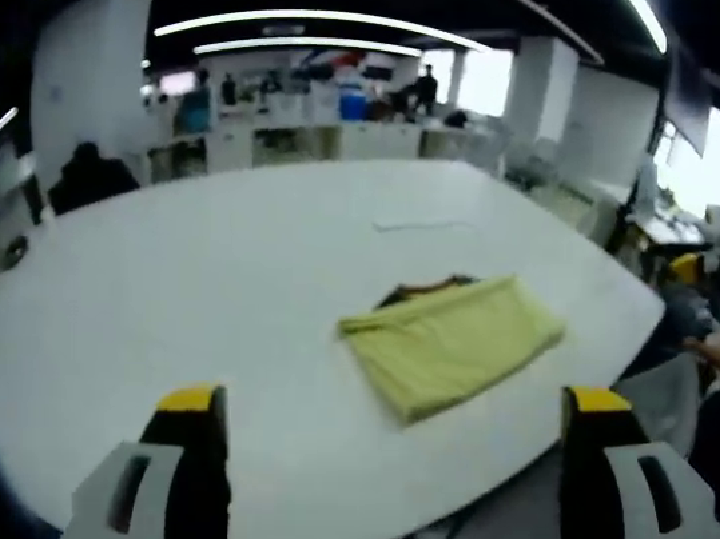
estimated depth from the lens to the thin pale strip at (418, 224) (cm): 72
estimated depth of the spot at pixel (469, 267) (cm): 58
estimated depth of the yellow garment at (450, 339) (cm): 41
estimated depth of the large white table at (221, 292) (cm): 47
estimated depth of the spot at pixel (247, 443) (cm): 27
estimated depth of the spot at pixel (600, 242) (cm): 177
